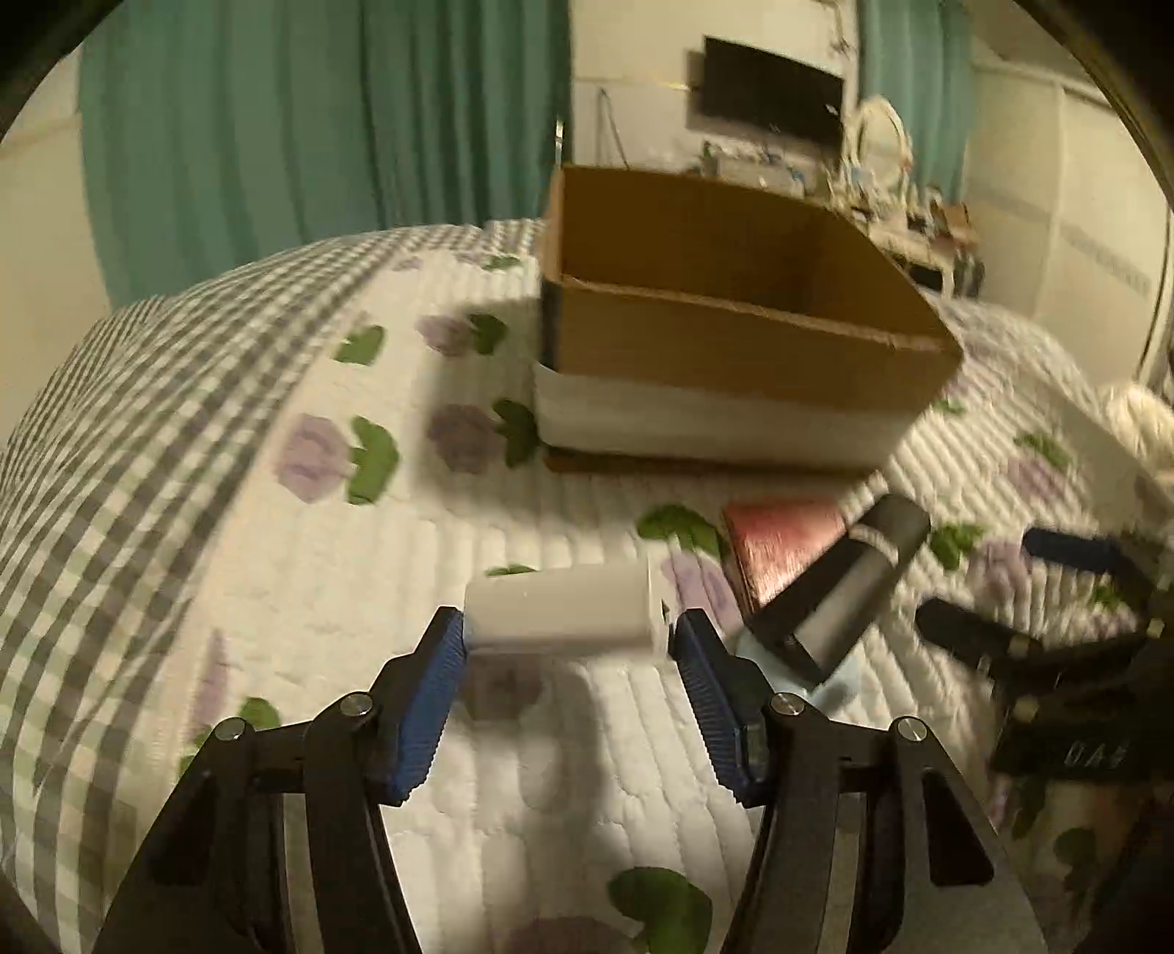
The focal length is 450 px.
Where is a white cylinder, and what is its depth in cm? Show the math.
Pixel: (593, 607)
Endpoints: (464, 605), (667, 608)
Apparent size = √((667 − 464)² + (608 − 605)²) = 203 px
Physical size ≈ 5.4 cm
Distance = focal length × physical size / apparent size = 450 × 5.4 / 203 = 12.0 cm
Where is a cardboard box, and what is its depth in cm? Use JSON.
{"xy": [715, 319], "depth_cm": 15.5}
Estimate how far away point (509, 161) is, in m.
1.635
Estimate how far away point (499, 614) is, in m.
0.114
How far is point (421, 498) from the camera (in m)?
0.199
